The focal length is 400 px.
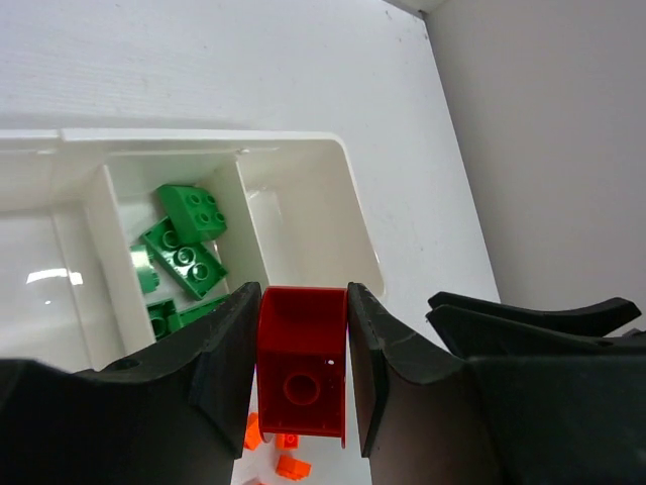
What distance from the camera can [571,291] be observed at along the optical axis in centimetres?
59.0

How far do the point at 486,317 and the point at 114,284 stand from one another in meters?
0.224

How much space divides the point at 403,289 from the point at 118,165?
34.1cm

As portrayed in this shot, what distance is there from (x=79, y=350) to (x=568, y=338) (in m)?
0.284

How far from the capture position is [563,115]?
57.4cm

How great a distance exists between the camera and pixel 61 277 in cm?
25.2

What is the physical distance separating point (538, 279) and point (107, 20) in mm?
643

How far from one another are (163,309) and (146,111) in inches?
6.43

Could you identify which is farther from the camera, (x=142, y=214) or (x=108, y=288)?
(x=142, y=214)

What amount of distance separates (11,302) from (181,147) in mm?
137

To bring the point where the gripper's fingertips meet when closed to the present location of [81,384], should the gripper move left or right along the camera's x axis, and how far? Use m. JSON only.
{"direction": "left", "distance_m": 0.020}

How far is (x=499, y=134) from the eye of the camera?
64.9 centimetres

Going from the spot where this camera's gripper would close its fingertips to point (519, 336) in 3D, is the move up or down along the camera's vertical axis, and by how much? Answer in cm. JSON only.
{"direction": "down", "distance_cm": 3.0}

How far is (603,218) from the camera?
55.1 cm

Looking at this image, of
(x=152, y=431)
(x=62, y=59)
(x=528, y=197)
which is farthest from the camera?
(x=528, y=197)

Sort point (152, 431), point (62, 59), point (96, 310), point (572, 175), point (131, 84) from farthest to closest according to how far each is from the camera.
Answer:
point (572, 175) → point (131, 84) → point (62, 59) → point (96, 310) → point (152, 431)

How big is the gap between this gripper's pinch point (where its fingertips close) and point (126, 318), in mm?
154

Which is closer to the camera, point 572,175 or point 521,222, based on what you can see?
point 572,175

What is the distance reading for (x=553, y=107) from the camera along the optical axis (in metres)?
0.583

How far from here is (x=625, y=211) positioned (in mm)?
532

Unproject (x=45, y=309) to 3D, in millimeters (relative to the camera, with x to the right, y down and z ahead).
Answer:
(-174, 38, 243)

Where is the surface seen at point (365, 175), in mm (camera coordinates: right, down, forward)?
(49, -88, 477)

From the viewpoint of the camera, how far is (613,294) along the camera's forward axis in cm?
55.1

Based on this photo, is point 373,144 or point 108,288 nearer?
point 108,288

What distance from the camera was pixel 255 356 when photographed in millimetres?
127

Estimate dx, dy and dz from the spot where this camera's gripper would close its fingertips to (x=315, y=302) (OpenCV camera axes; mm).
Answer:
(3, 2, -16)

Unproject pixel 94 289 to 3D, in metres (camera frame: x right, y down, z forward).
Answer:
(-0.154, 0.027, 0.261)
